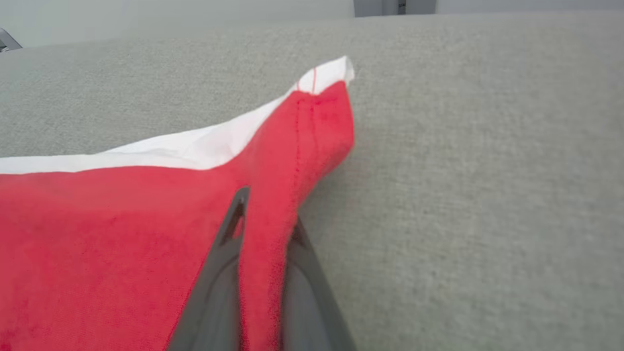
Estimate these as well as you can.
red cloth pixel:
column 39, row 276
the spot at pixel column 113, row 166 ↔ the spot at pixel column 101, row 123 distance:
0.06 metres
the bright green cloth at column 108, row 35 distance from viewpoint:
Not in the image
